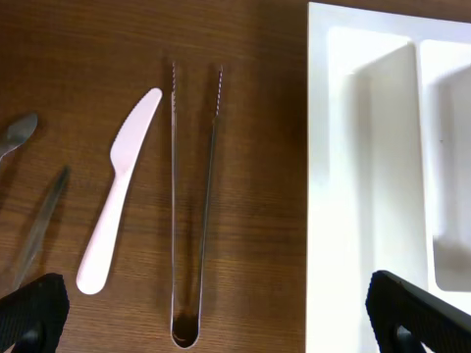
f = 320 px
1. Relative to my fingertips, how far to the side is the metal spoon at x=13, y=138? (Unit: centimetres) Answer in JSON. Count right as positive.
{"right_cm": -16.5}
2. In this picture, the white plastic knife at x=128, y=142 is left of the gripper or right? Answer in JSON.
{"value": "left"}
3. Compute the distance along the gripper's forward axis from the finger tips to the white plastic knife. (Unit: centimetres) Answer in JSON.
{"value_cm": 17.7}
